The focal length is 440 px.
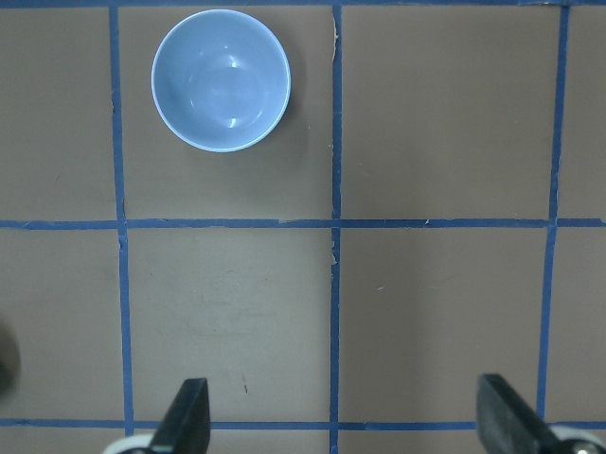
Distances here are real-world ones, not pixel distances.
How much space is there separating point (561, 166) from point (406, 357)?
0.900 feet

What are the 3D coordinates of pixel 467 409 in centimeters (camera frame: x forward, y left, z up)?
(51.2, -18.7, -21.4)

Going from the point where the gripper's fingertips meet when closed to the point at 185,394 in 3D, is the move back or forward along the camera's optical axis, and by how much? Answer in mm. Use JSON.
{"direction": "back", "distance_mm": 29}

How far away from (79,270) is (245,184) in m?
0.21

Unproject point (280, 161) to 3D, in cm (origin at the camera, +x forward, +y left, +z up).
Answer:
(48.5, 2.9, 7.2)

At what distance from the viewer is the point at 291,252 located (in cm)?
49.5

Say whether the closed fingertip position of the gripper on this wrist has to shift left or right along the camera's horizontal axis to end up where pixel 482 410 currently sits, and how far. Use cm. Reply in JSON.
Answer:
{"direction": "right", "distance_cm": 4.5}

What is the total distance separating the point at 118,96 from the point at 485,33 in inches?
15.90

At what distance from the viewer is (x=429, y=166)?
0.48m

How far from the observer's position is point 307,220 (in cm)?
49.2

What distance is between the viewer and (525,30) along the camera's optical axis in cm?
46.9

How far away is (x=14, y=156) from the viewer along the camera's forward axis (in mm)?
488

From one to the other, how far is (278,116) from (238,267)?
0.17m

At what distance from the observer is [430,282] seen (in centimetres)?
49.7

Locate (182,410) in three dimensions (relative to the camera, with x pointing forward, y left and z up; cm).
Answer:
(12.2, 3.5, -5.2)

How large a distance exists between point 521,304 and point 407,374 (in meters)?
0.15

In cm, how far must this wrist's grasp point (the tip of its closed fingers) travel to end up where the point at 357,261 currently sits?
33.9

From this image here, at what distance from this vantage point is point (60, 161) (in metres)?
0.49

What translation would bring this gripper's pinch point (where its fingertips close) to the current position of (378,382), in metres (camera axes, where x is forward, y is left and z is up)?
(0.349, -0.071, -0.124)

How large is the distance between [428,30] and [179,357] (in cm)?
45.9

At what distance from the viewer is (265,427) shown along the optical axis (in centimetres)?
51.6

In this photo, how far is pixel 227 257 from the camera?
49.7 centimetres
